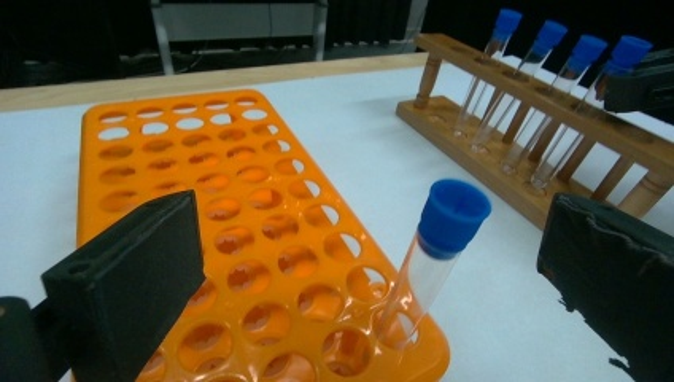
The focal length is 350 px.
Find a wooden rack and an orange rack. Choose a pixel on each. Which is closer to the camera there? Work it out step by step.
Wooden rack: pixel (429, 112), depth ≈ 36.4 cm
Orange rack: pixel (274, 322), depth ≈ 13.5 cm
Depths: 13.5 < 36.4
Answer: orange rack
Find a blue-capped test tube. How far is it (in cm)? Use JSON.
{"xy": [457, 209], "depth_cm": 9.4}
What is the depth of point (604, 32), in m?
0.965
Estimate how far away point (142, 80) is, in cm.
41.9
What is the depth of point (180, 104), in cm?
25.2
